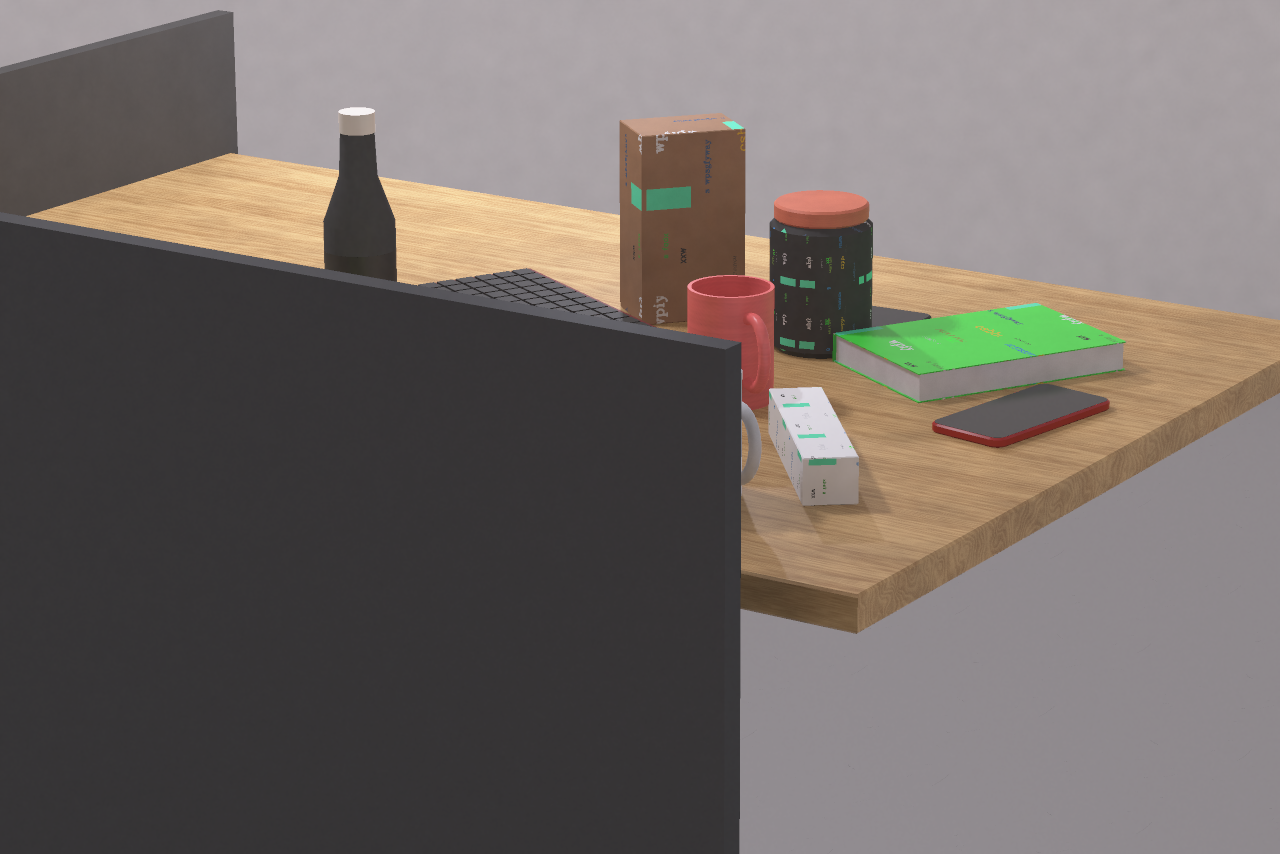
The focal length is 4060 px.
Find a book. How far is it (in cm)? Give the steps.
Location: (978, 352)
Edges: (853, 371), (1107, 333)
Size in the image = sqrt((1107 - 853)^2 + (371 - 333)^2) = 257 px
Physical size ≈ 22.0 cm
Depth = focal length * physical size / size in the image = 4060 * 22.0 / 257 = 347.5 cm
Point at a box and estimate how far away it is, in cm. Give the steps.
Location: (678, 209)
Edges: (620, 219), (744, 218)
Size in the image = sqrt((744 - 620)^2 + (219 - 218)^2) = 124 px
Physical size ≈ 11.0 cm
Depth = focal length * physical size / size in the image = 4060 * 11.0 / 124 = 360.2 cm
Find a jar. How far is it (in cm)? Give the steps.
Location: (820, 269)
Edges: (821, 190), (821, 358)
Size in the image = 358 - 190 = 168 px
Physical size ≈ 14.5 cm
Depth = focal length * physical size / size in the image = 4060 * 14.5 / 168 = 350.4 cm
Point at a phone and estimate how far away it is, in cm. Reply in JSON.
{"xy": [1020, 415], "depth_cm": 327.6}
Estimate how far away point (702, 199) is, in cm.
354.7
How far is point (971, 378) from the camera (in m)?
3.36
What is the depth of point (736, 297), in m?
3.29
